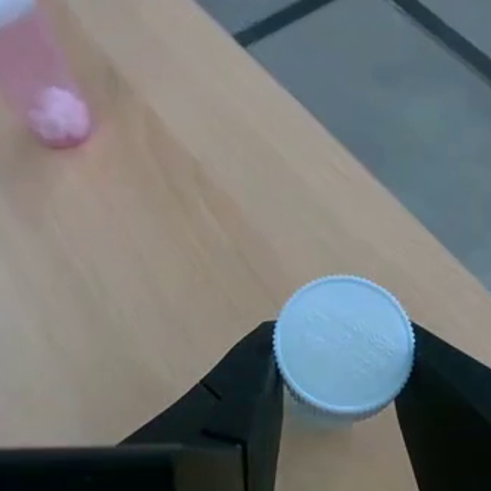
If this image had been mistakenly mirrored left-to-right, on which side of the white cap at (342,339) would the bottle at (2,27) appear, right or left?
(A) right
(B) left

(A) right

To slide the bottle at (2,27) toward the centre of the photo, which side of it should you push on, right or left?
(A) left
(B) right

(A) left

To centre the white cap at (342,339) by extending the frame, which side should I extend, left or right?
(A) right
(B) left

(A) right

